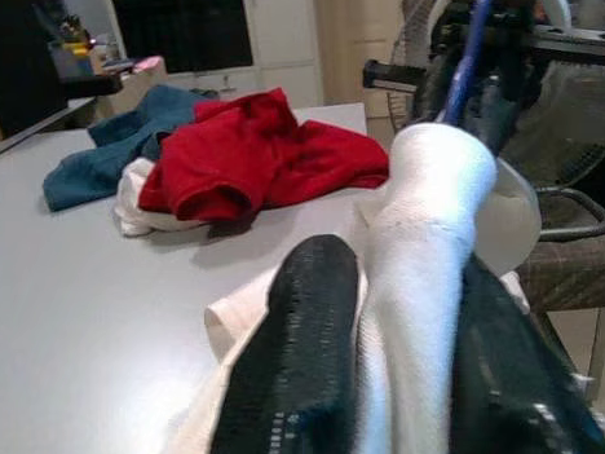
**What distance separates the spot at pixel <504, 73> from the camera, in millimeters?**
Around 207 millimeters.

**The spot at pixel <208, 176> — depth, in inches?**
Around 23.2 inches.

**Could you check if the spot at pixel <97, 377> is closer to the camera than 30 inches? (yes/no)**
Yes.

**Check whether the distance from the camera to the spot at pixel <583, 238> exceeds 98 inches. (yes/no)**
No.

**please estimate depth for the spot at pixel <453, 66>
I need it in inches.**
Around 8.6 inches.

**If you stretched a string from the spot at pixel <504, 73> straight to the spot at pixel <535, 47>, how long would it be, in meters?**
Around 0.020 meters.

